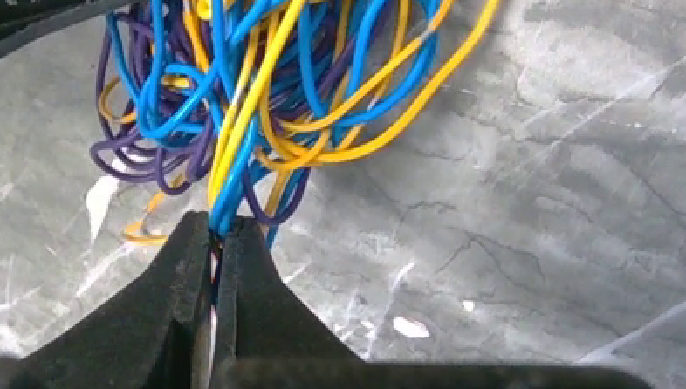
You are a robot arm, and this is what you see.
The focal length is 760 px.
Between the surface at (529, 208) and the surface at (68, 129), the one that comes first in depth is the surface at (529, 208).
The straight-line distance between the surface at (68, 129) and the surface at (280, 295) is 12.1 cm.
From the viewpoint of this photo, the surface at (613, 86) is 15.0 cm away.
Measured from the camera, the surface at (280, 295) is 9.9 cm away.
